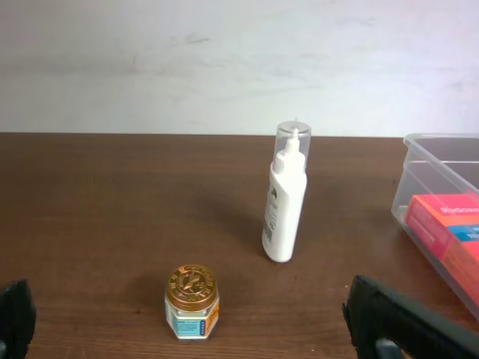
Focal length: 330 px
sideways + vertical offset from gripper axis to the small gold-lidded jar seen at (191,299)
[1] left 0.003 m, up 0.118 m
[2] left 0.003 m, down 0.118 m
[2] left 0.003 m, down 0.118 m
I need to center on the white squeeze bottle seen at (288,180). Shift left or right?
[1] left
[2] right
[2] right
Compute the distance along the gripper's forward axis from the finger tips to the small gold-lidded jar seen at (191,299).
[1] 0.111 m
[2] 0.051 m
[1] 0.111 m
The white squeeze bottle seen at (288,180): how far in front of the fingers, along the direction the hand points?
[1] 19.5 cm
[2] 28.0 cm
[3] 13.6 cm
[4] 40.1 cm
[1] 19.5 cm
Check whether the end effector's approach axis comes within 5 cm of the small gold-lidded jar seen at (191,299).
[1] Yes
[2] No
[2] No
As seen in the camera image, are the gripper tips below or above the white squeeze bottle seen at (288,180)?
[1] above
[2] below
[2] below
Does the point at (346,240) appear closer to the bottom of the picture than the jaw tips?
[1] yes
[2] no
[2] no
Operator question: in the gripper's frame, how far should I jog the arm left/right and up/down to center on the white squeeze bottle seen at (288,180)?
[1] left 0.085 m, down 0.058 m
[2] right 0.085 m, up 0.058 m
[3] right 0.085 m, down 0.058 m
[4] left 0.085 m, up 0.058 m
[3] right 0.085 m, down 0.058 m
